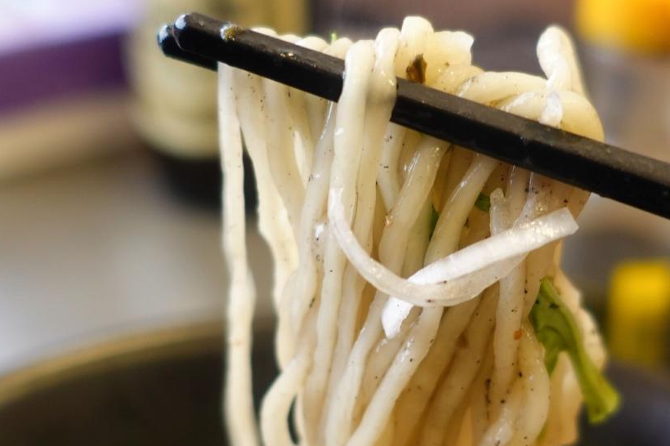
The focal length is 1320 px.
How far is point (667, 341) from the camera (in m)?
0.359
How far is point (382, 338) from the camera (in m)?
0.219
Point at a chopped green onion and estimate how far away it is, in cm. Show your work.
Pixel: (570, 345)
Edges: (541, 281), (608, 417)
Apparent size = √((608 − 541)² + (417 − 281)²) = 152 px
Physical size ≈ 2.5 cm
Depth = focal length × physical size ÷ apparent size = 1320 × 2.5 ÷ 152 = 21.7 cm
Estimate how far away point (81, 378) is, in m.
0.293
